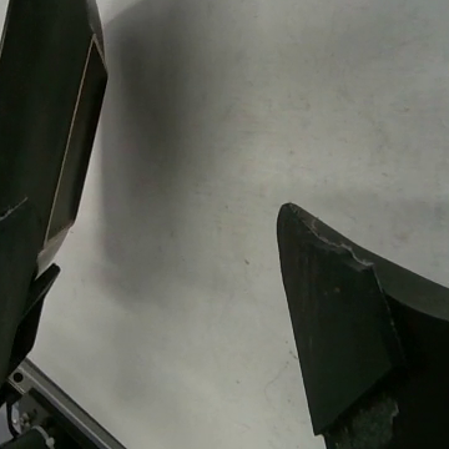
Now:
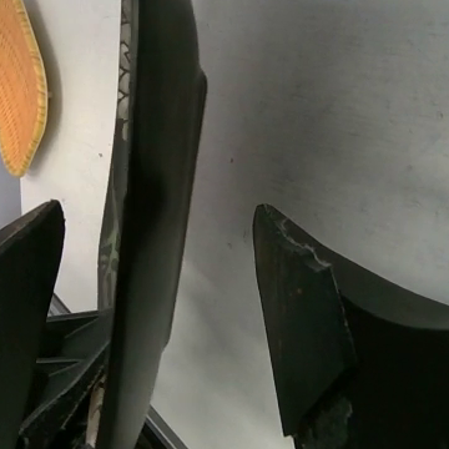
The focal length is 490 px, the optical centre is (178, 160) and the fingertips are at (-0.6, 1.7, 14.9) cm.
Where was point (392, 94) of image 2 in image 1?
[272, 94]
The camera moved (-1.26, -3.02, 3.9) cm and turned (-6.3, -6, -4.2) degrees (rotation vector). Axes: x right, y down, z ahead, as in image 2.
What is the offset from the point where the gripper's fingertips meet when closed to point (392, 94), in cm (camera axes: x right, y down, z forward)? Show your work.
Match in image 1: (272, 94)
Lens distortion: small
Without the rotation = (272, 94) rotated by (6.3, 6, 4.2) degrees = (336, 45)
Disparity in x = 336 - 392 = -56 px
Pixels from centre = 336 - 178 = 158 px
Depth = (focal length * move right - pixels from centre * move ahead) / disparity = (490 * (-1.26) - 158 * 3.9) / (-56) = (-617.4 - 616.2) / (-56) = -1233.6 / (-56) = 22.0 cm
Right of the camera = (x - centre x) * depth / focal length = (392 - 178) * 22.0 / 490 = 9.6 cm
Down from the camera = (y - centre y) * depth / focal length = (94 - 160) * 22.0 / 490 = -3.0 cm
From the fingertips = (right, down, depth) - fingertips = (9.6, -3.0, 22.0) - (-0.6, 1.7, 14.9) = (10.2, -4.7, 7.1) cm
Would closing now pinch that exact spot? no
